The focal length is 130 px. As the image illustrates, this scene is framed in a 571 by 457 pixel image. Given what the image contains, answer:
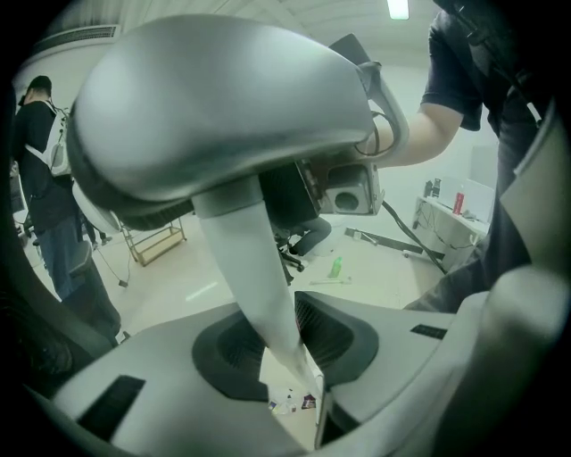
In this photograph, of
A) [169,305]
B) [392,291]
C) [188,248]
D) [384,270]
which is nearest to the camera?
[169,305]

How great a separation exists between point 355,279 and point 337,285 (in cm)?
20.2

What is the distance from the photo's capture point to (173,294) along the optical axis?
0.836 metres

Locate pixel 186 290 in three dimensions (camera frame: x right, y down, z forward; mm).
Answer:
(-779, 547, 905)

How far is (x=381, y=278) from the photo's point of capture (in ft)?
3.537

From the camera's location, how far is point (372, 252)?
1.497 metres

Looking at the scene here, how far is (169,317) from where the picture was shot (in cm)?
65.6

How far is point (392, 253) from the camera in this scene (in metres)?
1.434

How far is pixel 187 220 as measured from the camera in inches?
90.05

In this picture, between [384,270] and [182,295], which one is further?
[384,270]

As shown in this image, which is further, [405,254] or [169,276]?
[405,254]

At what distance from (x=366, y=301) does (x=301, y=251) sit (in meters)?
0.702

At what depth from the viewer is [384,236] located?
1593mm

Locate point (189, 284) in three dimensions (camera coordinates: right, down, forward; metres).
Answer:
(-0.793, 0.519, 0.970)

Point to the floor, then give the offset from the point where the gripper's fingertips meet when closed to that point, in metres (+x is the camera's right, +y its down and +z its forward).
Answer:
[188, 289], offset (-0.776, 0.489, 0.807)

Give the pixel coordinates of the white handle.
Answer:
(254,258)

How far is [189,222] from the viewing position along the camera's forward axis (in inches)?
86.66

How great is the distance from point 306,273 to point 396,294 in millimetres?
847

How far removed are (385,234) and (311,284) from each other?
133.0cm
